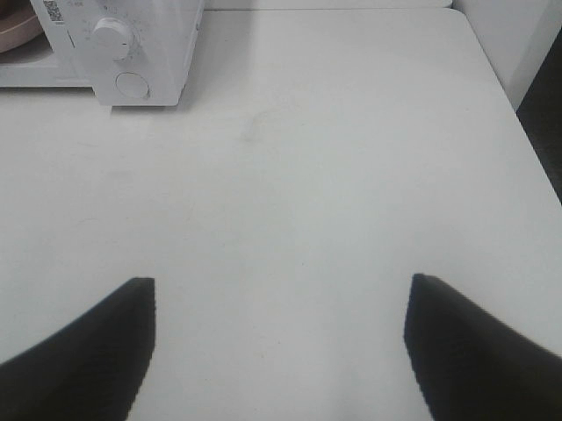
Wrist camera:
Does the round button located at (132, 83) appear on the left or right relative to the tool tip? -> left
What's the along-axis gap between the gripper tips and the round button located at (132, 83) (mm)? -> 377
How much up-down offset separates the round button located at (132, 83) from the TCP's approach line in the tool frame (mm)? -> up: 14
